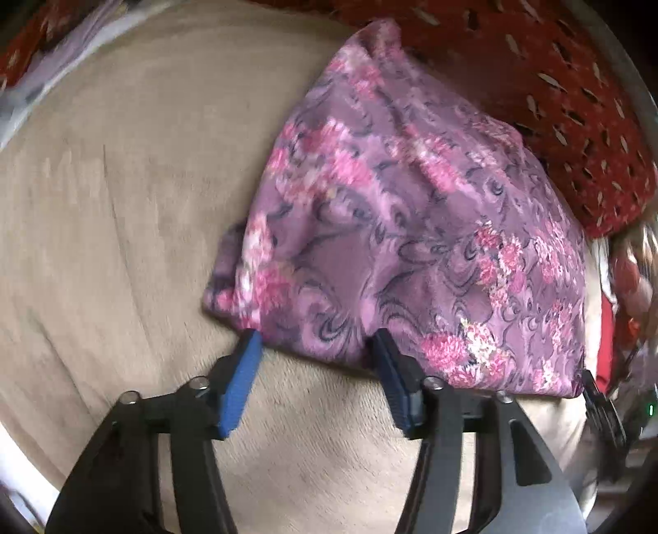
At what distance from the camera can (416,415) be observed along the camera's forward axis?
0.216 ft

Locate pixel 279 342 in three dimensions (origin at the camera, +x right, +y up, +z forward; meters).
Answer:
(-0.020, -0.033, 0.110)

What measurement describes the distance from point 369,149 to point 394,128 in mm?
39

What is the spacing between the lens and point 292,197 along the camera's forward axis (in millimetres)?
125

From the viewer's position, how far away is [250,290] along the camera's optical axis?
4.40 inches

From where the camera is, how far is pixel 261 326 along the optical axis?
11.1 centimetres

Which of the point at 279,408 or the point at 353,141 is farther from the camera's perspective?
the point at 353,141

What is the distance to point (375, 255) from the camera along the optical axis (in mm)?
123

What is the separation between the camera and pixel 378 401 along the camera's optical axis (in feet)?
0.393

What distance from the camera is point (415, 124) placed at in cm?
16.1

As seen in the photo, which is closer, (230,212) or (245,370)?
(245,370)

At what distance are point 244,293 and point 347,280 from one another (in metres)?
0.048

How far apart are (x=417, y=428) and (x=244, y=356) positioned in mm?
68

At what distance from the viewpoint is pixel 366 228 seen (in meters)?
0.124

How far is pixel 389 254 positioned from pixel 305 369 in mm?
72

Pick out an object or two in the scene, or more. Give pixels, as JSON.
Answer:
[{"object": "red patterned blanket", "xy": [554, 102]}]

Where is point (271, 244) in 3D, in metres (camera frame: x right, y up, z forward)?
(-0.025, 0.012, 0.119)
